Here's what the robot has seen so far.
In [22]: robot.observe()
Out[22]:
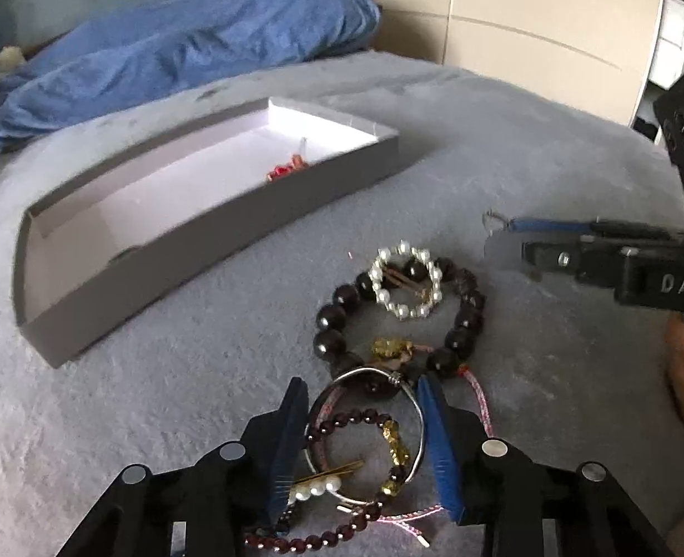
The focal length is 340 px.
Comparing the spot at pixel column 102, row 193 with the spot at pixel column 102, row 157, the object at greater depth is the spot at pixel column 102, row 157.
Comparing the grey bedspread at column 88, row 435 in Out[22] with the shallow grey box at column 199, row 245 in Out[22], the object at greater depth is the shallow grey box.
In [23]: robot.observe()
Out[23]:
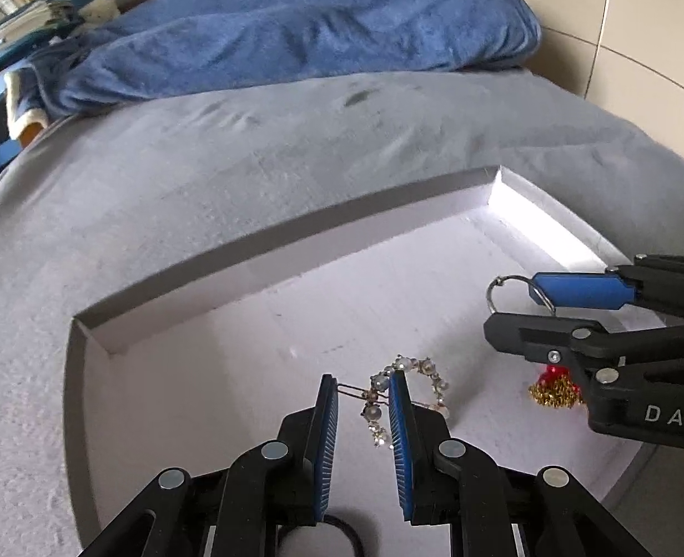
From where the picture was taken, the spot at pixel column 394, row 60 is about 681 millimeters away.
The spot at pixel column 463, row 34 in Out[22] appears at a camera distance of 1176 millimeters.
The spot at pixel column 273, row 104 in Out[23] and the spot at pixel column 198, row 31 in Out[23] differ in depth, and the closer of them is the spot at pixel column 273, row 104 in Out[23].
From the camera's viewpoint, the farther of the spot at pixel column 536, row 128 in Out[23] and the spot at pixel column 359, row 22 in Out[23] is the spot at pixel column 359, row 22 in Out[23].
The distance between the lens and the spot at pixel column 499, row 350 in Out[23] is 138 millimeters.
